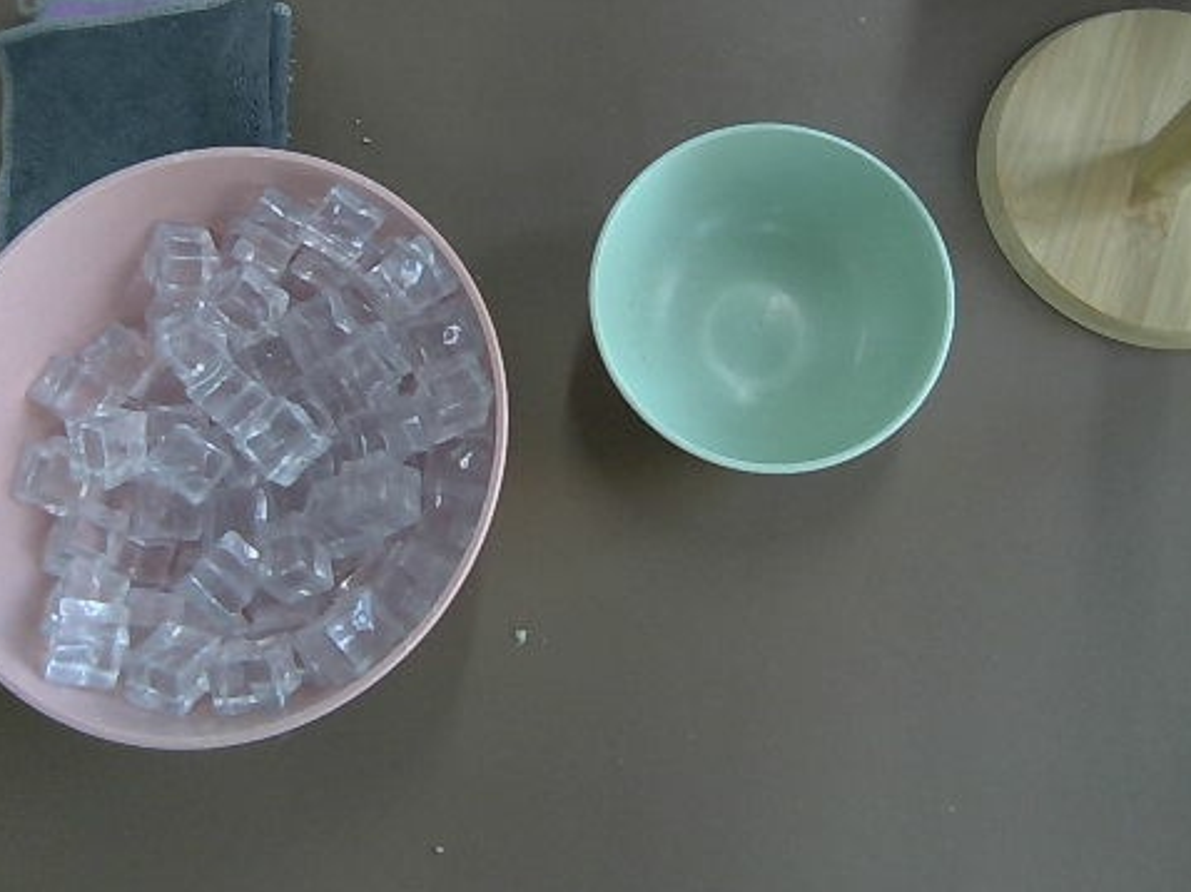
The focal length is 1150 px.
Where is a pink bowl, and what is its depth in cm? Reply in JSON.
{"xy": [61, 280], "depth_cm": 41.3}
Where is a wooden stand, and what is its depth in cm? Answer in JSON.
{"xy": [1157, 148], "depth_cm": 46.1}
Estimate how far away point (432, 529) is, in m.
0.397
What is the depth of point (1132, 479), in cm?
46.1
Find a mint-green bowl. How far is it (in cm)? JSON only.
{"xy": [768, 272], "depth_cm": 47.3}
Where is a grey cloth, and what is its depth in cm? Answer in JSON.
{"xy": [115, 78], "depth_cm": 51.2}
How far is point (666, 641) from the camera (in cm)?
45.0
